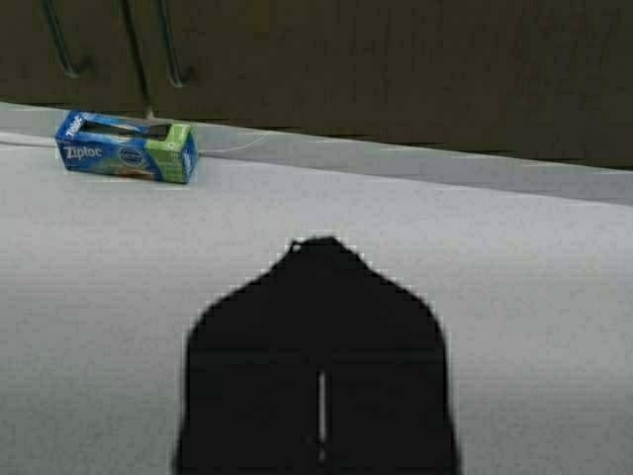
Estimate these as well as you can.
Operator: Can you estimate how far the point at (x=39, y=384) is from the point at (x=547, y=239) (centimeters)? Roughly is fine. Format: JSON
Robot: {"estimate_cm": 61}
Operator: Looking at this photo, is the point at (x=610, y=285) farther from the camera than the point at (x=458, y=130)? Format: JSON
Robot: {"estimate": true}
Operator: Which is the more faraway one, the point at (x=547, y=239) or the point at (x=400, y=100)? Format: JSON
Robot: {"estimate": "point at (x=547, y=239)"}
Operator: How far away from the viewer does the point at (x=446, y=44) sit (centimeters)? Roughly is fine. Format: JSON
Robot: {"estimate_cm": 42}
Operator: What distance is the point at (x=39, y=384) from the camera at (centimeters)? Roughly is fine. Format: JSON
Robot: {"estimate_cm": 65}
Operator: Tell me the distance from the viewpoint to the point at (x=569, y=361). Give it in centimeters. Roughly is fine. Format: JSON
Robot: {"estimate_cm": 68}
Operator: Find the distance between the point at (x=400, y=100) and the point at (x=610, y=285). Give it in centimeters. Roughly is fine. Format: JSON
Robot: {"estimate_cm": 44}
